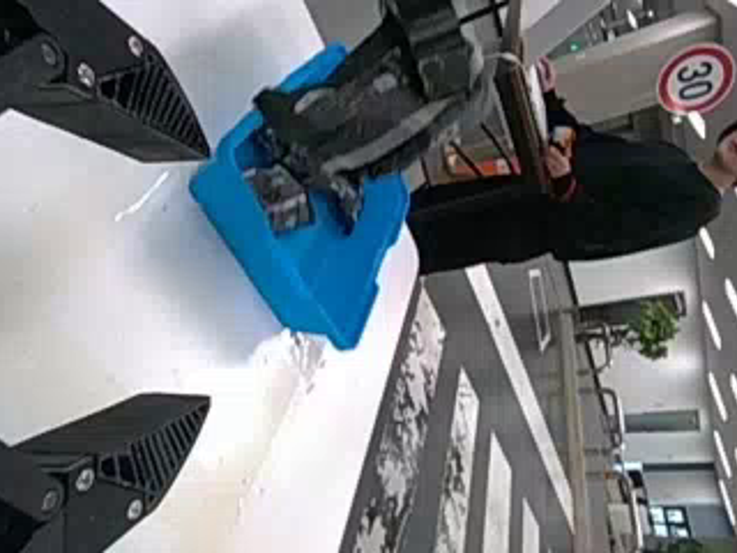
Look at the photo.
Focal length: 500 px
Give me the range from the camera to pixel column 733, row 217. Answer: 591 cm
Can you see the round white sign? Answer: yes
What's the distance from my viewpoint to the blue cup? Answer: blue cup not visible
